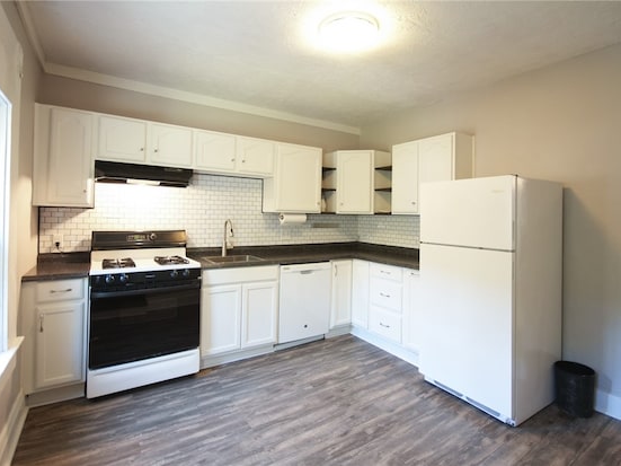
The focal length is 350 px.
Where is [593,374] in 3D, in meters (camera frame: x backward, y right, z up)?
(-2.45, 2.02, -1.00)

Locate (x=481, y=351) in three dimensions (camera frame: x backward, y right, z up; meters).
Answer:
(-2.45, 1.22, -0.84)

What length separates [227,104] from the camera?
372 centimetres

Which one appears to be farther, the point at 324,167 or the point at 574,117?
the point at 324,167

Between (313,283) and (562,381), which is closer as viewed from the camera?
(562,381)

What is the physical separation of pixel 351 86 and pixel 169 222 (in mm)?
2193

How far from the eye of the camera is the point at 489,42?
239 centimetres

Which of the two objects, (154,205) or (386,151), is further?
(386,151)

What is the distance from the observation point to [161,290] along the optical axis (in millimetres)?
2778

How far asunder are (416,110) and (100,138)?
3149mm

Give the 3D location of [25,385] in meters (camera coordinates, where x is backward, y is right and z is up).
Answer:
(-2.39, -1.94, -1.04)

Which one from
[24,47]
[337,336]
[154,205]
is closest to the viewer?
[24,47]

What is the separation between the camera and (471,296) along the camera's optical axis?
98.6 inches

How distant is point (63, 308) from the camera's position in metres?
2.50

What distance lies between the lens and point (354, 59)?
269 cm

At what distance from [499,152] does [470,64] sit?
2.74ft

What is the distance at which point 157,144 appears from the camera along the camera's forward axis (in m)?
3.10

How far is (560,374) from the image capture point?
8.23 ft

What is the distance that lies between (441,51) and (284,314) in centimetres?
266

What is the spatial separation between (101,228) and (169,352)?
1276 millimetres

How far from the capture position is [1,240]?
1.88 meters

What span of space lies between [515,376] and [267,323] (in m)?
2.11

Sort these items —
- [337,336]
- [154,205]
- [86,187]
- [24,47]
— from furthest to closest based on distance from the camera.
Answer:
[337,336] → [154,205] → [86,187] → [24,47]
